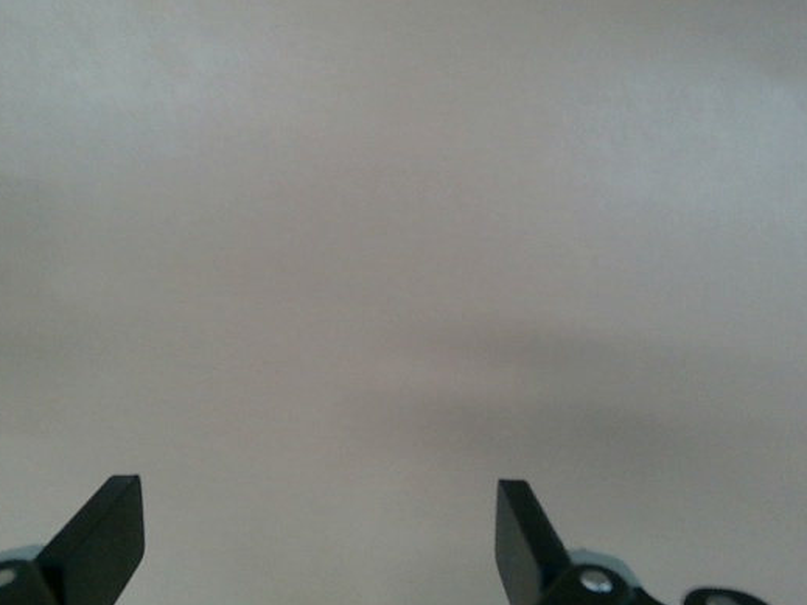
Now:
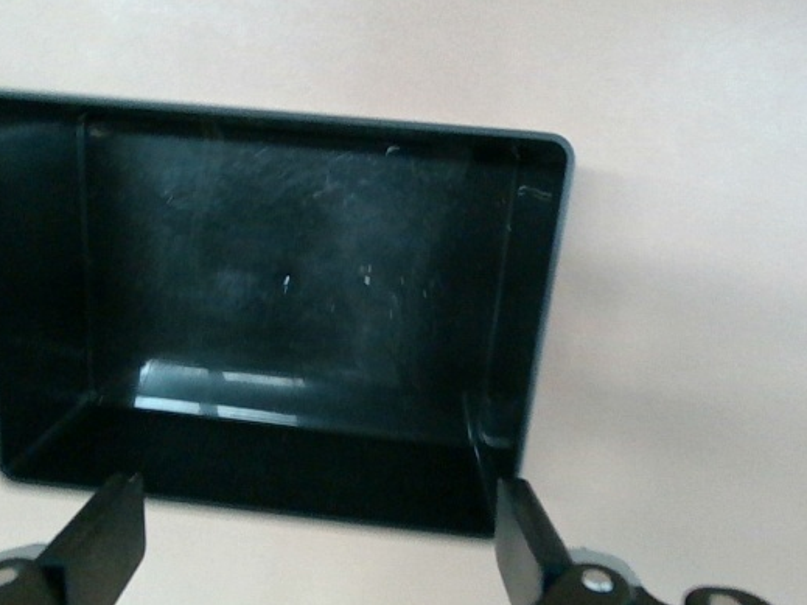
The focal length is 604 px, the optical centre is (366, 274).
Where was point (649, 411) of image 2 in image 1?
[609, 343]
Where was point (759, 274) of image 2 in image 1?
[677, 236]
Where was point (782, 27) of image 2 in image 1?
[676, 64]
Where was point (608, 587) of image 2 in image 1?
on the gripper
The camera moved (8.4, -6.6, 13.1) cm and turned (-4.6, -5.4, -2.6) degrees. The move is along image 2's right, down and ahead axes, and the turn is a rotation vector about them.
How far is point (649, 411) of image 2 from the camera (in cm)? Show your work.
Same point in image 1: (609, 343)
Lens distortion: small
Corrected for the turn = (609, 343) rotated by (4.6, 5.4, 2.6) degrees = (674, 309)
Shift in y = 309 - 411 = -102 px
Pixels from centre = 309 - 274 = 35 px
Depth = (focal length * move down - pixels from centre * move ahead) / shift = (604 * (-6.6) - 35 * 13.1) / (-102) = (-3986.4 - 458.5) / (-102) = -4444.9 / (-102) = 43.6 cm
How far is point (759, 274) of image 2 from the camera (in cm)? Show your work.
Same point in image 1: (677, 236)
Lens distortion: small
Corrected for the turn = (677, 236) rotated by (4.6, 5.4, 2.6) degrees = (758, 200)
Shift in y = 200 - 274 = -74 px
Pixels from centre = 200 - 274 = -74 px
Depth = (focal length * move down - pixels from centre * move ahead) / shift = (604 * (-6.6) - (-74) * 13.1) / (-74) = (-3986.4 - (-969.4)) / (-74) = -3017 / (-74) = 40.8 cm
